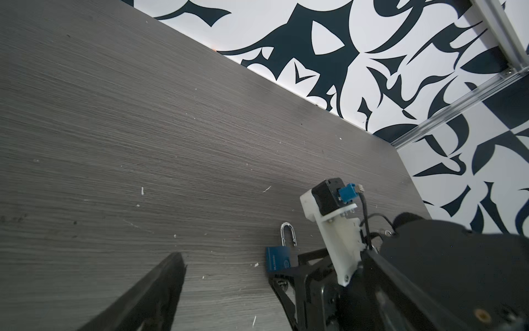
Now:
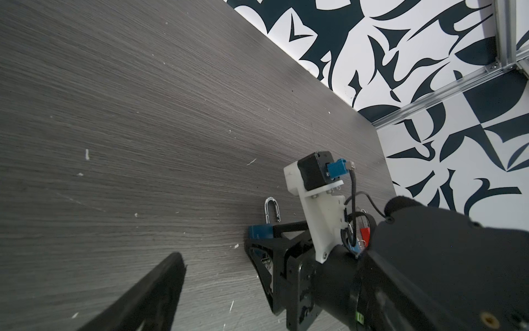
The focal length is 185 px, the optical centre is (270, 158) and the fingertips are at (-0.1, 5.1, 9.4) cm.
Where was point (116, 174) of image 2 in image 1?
[161, 204]
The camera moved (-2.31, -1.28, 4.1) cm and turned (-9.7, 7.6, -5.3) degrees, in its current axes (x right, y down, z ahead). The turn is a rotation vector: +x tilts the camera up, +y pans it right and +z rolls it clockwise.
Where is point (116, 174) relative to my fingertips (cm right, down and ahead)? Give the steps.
Same point in image 1: (161, 204)
Lens distortion: small, but non-square pixels can throw off triangulation
Depth by eye: about 18.1 cm
Right of the camera = (x - centre x) * depth / focal length = (116 - 270) * 18.1 / 185 = -15.1 cm
Down from the camera = (y - centre y) * depth / focal length = (174 - 158) * 18.1 / 185 = 1.6 cm
Offset = (right, down, depth) - fingertips = (-15.1, 1.6, 18.1) - (-0.1, 5.1, 9.4) = (-15.0, -3.5, 8.7) cm
Between the fingers? no
